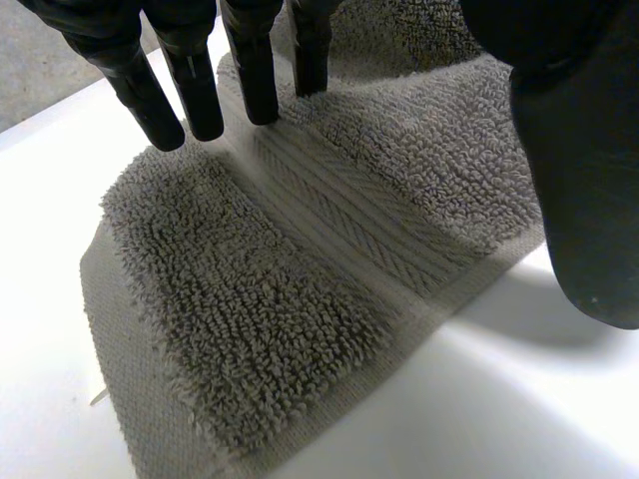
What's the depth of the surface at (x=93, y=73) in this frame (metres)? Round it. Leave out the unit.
0.59
